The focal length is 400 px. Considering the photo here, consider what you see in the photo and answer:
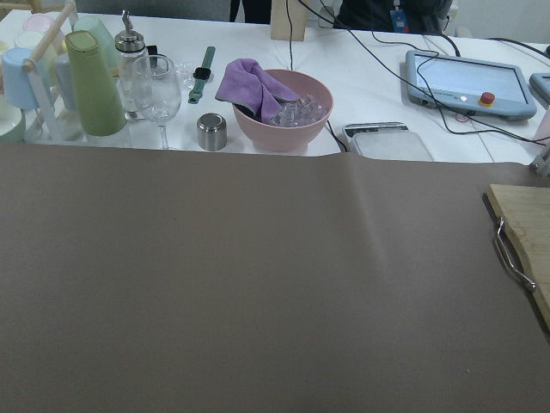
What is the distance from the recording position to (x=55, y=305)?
17.49 inches

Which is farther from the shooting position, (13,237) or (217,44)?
(217,44)

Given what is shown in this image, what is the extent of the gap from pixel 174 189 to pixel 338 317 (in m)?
0.29

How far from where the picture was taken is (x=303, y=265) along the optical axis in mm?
507

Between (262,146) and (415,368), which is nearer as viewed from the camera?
(415,368)

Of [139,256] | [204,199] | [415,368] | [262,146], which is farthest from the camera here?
[262,146]

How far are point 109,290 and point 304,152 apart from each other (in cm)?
46.8

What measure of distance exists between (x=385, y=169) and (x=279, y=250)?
23.7 cm

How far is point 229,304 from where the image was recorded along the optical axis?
464 mm

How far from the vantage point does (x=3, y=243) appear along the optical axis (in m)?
0.49

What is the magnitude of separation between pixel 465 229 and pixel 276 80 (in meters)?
0.46

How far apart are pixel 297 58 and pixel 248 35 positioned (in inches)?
6.75

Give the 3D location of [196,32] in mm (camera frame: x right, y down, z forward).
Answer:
(-219, -488, 1105)

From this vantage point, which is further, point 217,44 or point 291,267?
point 217,44

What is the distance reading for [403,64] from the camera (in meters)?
1.08

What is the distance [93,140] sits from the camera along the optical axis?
66.6 cm

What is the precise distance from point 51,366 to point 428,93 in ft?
2.96

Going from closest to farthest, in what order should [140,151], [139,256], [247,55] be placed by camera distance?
1. [139,256]
2. [140,151]
3. [247,55]

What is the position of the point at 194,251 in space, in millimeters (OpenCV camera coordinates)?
(-103, 54, 507)

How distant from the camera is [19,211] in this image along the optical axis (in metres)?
0.53

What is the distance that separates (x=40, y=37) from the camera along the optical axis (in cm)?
69.0

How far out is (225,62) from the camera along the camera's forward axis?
3.329 feet

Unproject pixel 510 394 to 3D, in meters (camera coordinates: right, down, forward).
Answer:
(0.248, 0.196, 0.420)
